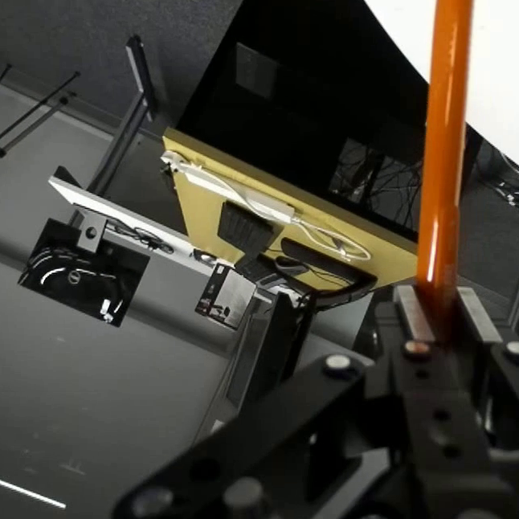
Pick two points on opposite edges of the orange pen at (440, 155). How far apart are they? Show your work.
True span: about 1.1 cm
Opposite edges: (423, 155), (464, 157)
Apparent span = sqrt((464 - 423)^2 + (157 - 155)^2) = 41 px
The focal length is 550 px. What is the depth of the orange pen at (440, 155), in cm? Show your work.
Depth = focal length * true span / apparent span = 550 * 1.1 / 41 = 14.8 cm
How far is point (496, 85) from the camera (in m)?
0.500
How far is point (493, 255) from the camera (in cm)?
315.3
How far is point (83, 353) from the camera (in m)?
3.522
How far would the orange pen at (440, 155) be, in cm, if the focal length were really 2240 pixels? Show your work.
Depth = focal length * true span / apparent span = 2240 * 1.1 / 41 = 60.1 cm
